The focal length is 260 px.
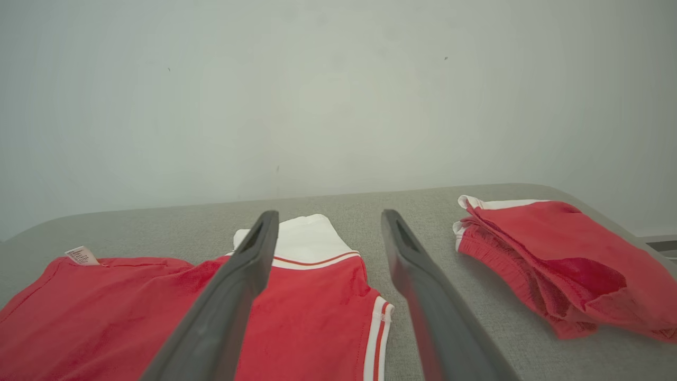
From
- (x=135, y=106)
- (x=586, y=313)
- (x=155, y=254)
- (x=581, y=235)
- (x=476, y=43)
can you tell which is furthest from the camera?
(x=135, y=106)

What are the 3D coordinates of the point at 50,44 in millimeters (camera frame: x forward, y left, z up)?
(509, 607, 304)

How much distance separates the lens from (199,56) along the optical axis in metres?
0.511

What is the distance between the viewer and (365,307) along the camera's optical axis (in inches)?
8.62

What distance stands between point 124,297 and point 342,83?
0.474 m

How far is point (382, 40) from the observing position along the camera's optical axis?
48.6 centimetres

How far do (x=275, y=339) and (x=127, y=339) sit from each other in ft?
0.422

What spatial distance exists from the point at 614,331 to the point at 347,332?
8.31 inches

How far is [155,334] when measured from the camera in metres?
0.214

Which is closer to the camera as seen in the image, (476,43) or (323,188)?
(476,43)

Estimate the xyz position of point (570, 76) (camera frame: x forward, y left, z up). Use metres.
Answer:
(0.491, -0.457, 0.219)

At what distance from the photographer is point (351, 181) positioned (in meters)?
0.611

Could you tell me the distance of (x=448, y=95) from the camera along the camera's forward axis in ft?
1.706

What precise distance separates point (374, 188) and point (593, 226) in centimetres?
40.2

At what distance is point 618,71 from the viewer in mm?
480

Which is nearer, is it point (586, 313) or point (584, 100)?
point (586, 313)

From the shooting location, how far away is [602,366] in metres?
0.172

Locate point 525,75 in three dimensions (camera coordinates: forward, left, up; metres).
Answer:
(0.496, -0.367, 0.220)

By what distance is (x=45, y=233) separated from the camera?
1.410 feet

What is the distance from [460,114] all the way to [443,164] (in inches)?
4.39

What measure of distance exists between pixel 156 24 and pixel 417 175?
0.616 m

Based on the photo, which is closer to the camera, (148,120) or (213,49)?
(213,49)

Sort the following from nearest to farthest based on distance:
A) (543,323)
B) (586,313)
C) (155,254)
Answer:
(586,313) → (543,323) → (155,254)
